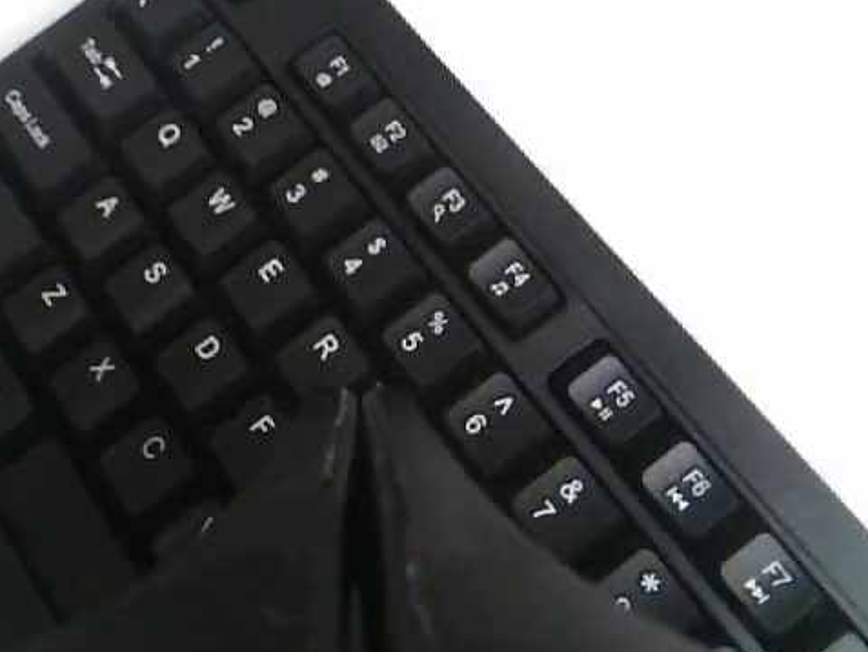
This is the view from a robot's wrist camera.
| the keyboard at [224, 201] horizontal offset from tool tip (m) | left by 0.026 |
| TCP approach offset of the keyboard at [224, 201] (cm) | 7.5 |
